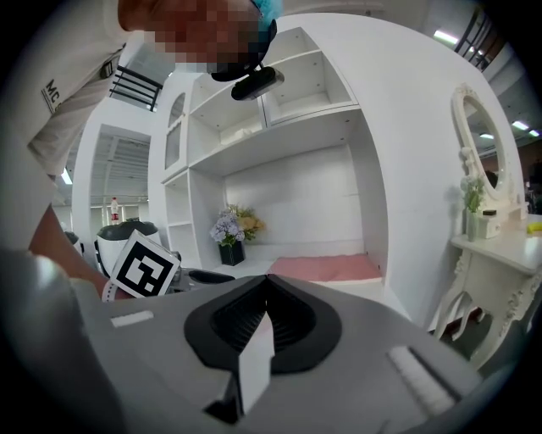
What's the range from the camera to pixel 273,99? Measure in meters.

0.439 meters

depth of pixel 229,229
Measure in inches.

20.5 inches

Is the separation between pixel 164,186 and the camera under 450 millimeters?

Nope

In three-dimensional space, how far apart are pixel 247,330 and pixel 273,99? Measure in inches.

27.2 inches

